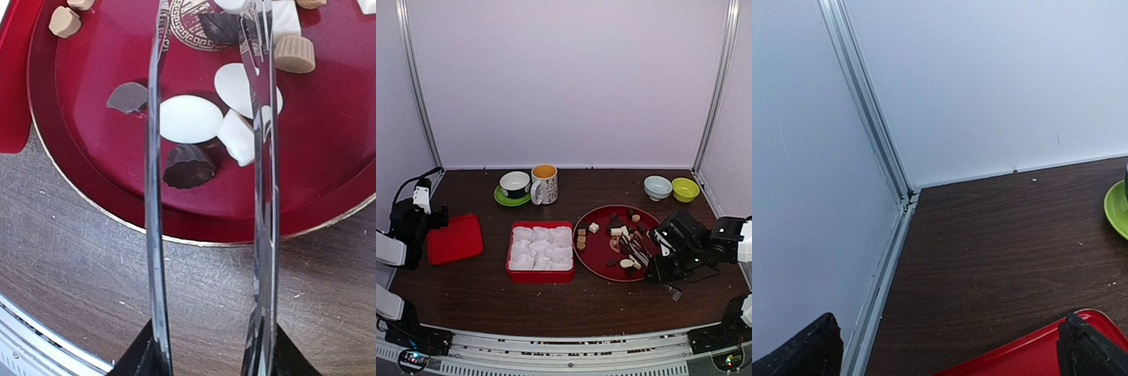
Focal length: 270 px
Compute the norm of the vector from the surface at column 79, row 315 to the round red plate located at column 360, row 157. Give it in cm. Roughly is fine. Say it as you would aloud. Twenty-four centimetres
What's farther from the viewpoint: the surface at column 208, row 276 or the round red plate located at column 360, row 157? The surface at column 208, row 276
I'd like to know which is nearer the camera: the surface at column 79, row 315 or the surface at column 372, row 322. The surface at column 372, row 322
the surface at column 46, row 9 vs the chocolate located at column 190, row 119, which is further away The surface at column 46, row 9
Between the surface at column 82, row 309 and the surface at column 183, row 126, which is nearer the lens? The surface at column 183, row 126
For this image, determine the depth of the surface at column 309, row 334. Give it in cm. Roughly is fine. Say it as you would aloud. Fifteen centimetres
